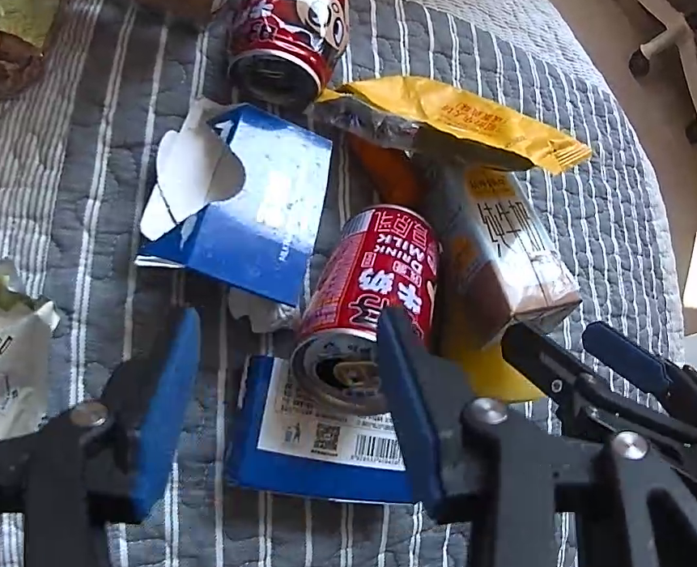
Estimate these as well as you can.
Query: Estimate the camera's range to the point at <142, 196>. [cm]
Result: 21.1 centimetres
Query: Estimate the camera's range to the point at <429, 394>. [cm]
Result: 9.1 centimetres
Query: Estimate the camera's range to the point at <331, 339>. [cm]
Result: 18.2 centimetres
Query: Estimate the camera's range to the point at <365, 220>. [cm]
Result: 20.8 centimetres
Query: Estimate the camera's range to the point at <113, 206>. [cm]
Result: 20.4 centimetres
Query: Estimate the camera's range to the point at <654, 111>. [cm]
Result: 110.2 centimetres
